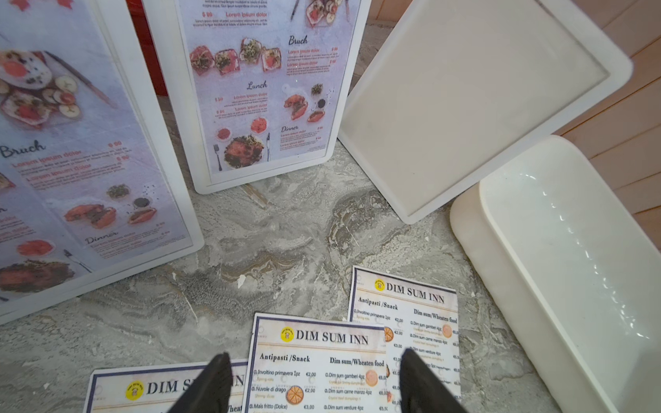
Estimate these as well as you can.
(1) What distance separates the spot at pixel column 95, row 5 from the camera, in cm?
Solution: 10.2 centimeters
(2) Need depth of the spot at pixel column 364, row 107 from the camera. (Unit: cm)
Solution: 32.0 centimeters
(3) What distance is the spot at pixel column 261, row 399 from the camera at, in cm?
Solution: 22.8 centimeters
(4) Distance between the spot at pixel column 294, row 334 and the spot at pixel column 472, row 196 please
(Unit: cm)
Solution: 24.5 centimeters
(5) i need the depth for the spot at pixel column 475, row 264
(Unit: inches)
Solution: 13.5 inches
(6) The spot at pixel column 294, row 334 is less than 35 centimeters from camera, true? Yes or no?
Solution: Yes
